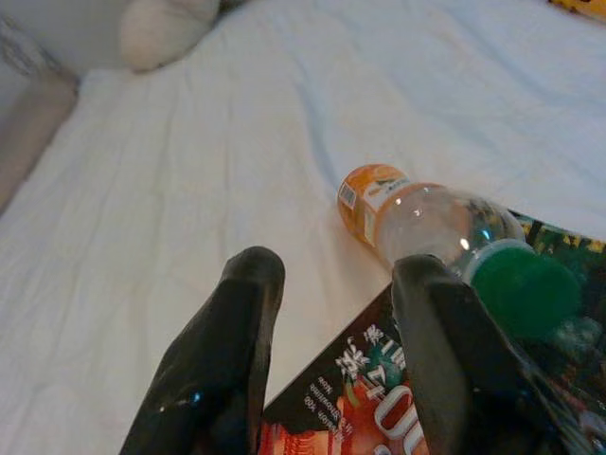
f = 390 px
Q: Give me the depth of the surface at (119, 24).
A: 37.8 inches.
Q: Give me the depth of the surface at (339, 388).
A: 8.2 inches.
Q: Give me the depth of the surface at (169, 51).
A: 32.4 inches.
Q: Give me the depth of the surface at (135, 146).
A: 23.4 inches.
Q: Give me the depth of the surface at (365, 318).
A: 9.1 inches.
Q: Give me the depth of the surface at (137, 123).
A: 26.4 inches.
